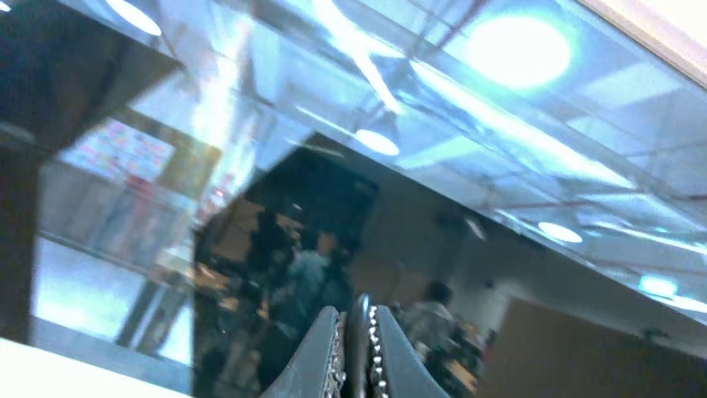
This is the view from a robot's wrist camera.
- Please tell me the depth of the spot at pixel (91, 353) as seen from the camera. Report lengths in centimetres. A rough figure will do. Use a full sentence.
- The z-distance from the camera to the spot at pixel (91, 353) is 52 cm.
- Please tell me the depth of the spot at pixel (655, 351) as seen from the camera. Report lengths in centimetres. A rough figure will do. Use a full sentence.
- The z-distance from the camera to the spot at pixel (655, 351) is 77 cm.
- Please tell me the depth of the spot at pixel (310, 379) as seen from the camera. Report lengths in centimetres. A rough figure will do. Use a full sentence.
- The z-distance from the camera to the spot at pixel (310, 379) is 6 cm.
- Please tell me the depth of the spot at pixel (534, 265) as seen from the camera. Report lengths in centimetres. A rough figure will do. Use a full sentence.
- The z-distance from the camera to the spot at pixel (534, 265) is 89 cm.
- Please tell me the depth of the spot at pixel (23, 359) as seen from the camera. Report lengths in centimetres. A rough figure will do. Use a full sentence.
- The z-distance from the camera to the spot at pixel (23, 359) is 46 cm.
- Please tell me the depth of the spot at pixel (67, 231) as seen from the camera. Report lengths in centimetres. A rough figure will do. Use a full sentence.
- The z-distance from the camera to the spot at pixel (67, 231) is 56 cm.
